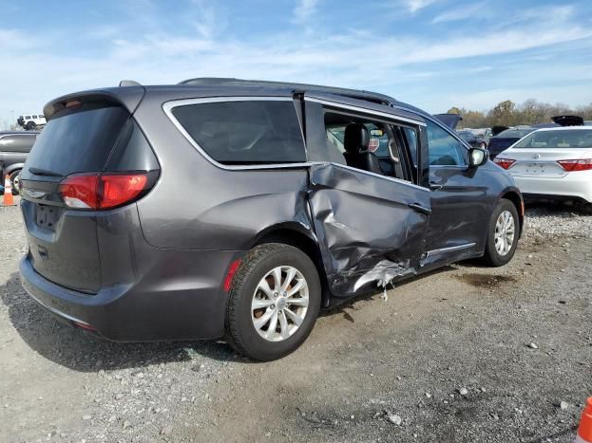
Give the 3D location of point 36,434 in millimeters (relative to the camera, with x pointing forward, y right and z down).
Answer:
(2615, -1396, 1151)

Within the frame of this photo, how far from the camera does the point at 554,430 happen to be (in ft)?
8.29

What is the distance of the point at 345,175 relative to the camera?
3.61 meters

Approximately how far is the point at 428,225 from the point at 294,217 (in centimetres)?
163

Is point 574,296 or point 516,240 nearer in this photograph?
point 574,296

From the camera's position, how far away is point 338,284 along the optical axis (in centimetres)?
360

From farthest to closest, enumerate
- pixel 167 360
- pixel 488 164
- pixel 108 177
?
pixel 488 164 → pixel 167 360 → pixel 108 177

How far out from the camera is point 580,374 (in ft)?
10.2

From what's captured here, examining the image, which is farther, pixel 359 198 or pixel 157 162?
pixel 359 198

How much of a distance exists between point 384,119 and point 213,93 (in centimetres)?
161

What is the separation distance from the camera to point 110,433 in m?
2.62

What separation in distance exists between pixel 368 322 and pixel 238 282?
1428mm

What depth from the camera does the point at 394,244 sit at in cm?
398

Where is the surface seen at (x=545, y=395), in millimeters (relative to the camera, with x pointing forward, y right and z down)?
(2870, 1475, 1026)

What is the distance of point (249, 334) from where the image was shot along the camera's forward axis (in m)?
3.13

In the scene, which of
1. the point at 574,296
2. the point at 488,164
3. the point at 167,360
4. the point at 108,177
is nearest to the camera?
the point at 108,177

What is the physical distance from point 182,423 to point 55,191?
156cm

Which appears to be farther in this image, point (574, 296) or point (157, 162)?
point (574, 296)

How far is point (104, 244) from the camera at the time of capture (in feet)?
8.76

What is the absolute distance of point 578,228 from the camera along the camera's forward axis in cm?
751

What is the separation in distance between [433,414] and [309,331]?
105 centimetres

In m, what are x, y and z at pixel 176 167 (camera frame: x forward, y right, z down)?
(2.79, -0.69, -0.31)

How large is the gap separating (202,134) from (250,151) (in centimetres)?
35
